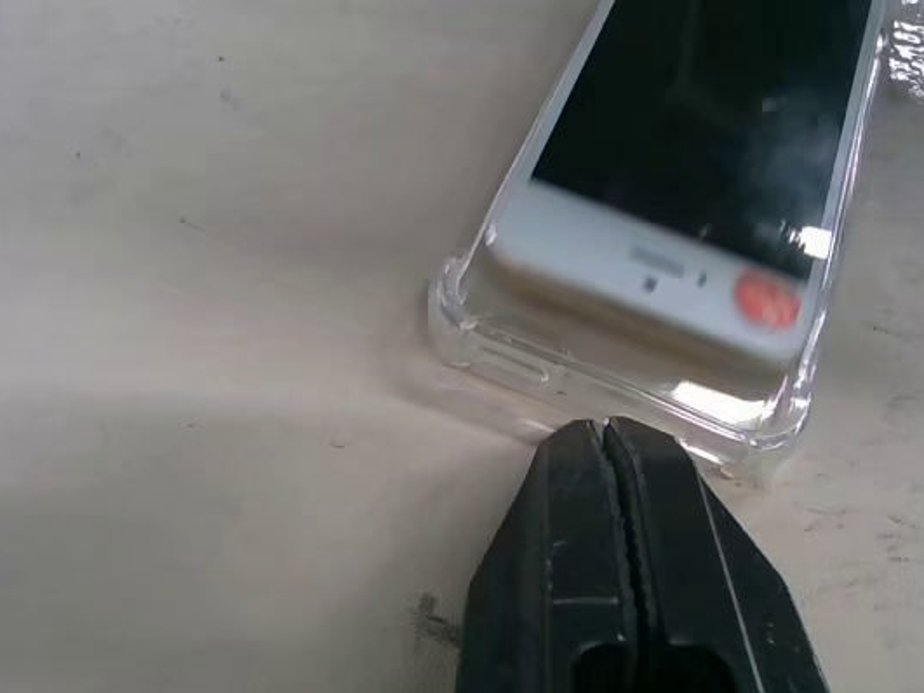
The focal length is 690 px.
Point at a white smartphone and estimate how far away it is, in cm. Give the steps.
Location: (676, 190)
Endpoints: (539, 115), (849, 187)
Size in the image = sqrt((849 - 539)**2 + (187 - 115)**2) = 318 px
Actual size ~ 5.3 cm
Depth = focal length * actual size / size in the image = 690 * 5.3 / 318 = 11.5 cm
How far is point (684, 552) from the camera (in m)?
0.066
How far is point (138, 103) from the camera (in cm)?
12.4
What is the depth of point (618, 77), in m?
0.121
